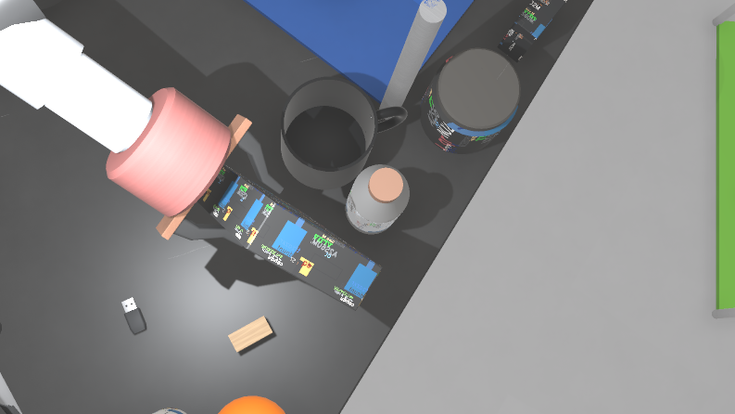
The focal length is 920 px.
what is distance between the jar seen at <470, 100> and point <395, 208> 128 millimetres
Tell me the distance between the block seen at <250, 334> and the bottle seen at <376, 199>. 199 millimetres
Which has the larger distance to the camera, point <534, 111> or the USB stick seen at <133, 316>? Point <534, 111>
